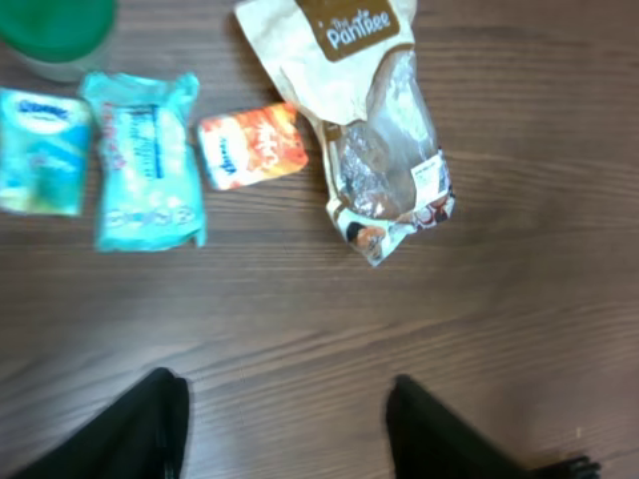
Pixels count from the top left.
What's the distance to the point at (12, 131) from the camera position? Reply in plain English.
Along the camera's viewing axis, the point at (12, 131) is 241 millimetres out.

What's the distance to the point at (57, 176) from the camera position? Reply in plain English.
Along the camera's viewing axis, the point at (57, 176) is 253 millimetres out.

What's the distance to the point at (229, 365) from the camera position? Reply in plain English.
Along the camera's viewing axis, the point at (229, 365) is 354 millimetres out.

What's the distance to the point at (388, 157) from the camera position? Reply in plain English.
Along the camera's viewing axis, the point at (388, 157) is 342 millimetres out.

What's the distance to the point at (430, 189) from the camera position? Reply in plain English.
Along the camera's viewing axis, the point at (430, 189) is 371 millimetres out.

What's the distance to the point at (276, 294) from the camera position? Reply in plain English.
Along the camera's viewing axis, the point at (276, 294) is 362 millimetres out.

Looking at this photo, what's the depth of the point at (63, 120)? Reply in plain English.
From the lens, the point at (63, 120) is about 252 millimetres away.

